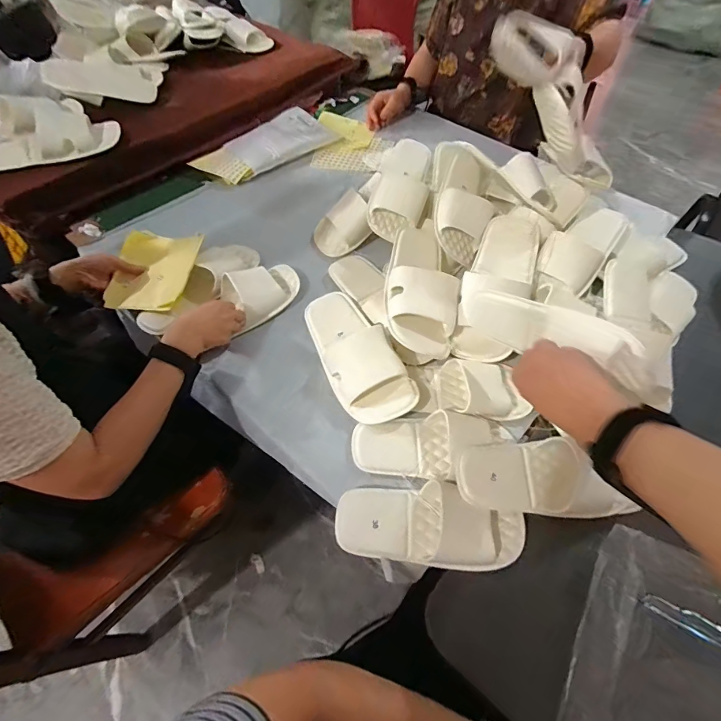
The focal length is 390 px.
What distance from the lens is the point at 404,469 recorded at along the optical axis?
533 mm

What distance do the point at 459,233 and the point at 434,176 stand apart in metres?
0.162

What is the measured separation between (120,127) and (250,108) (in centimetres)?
32.7

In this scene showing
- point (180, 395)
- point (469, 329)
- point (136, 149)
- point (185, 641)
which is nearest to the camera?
point (180, 395)

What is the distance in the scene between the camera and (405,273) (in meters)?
0.611

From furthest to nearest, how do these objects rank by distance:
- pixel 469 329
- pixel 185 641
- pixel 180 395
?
pixel 185 641, pixel 469 329, pixel 180 395

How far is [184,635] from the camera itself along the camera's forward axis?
1.002m

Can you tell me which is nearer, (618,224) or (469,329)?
(469,329)

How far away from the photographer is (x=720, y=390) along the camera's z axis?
24.71 inches

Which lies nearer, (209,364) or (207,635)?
(209,364)

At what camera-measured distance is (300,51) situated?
1205 mm

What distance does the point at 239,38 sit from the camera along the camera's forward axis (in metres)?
1.129

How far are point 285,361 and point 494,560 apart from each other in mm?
416

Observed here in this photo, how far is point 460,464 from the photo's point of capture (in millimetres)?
491

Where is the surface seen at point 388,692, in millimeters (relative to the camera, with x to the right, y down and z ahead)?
(26, 313, 363)

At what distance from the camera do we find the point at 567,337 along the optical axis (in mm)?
446

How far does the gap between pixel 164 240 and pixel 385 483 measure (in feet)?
2.123

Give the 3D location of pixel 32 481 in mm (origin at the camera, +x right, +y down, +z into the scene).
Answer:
(-344, 127, 404)

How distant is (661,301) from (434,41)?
1.004 meters

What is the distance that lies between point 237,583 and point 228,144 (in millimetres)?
1182

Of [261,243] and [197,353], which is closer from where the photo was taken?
[197,353]

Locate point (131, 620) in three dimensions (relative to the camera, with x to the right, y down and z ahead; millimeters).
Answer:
(-586, 664, 983)

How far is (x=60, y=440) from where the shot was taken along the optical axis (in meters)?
0.415
